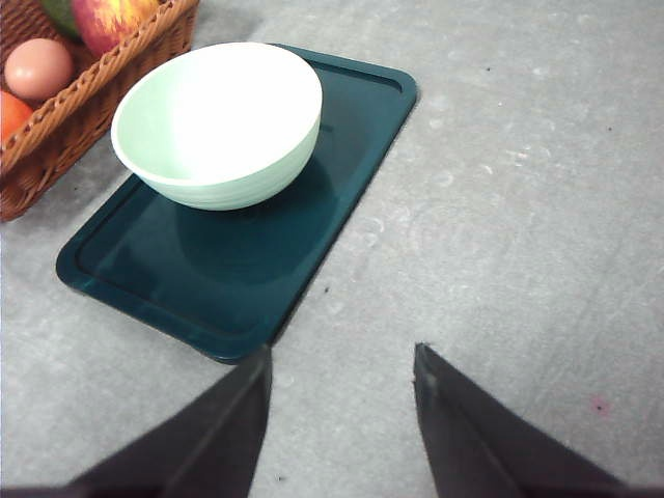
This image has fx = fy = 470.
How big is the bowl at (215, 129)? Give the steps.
Physical size ≈ 12.9 cm
Edges: (111, 126), (317, 126)
Size in pixels = 317 − 111 = 206 px
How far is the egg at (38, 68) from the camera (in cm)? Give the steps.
Physical size ≈ 5.3 cm
Edges: (7, 84), (69, 53)
Size in pixels = √((69 − 7)² + (84 − 53)²) = 69 px
Depth = focal length × physical size ÷ size in pixels = 470 × 5.3 ÷ 69 = 36.1 cm
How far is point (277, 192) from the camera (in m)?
0.301
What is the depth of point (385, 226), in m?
0.312
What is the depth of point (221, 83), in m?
0.339
